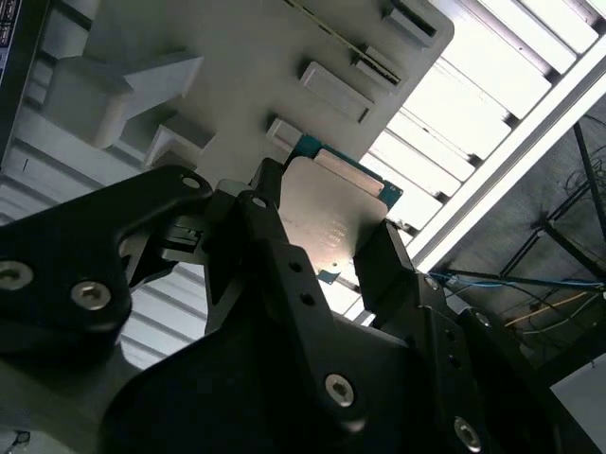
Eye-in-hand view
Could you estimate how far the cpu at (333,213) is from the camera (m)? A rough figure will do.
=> 0.14 m
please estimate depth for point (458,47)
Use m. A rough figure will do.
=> 0.27 m
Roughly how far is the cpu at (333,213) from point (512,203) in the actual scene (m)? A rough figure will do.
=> 1.26 m
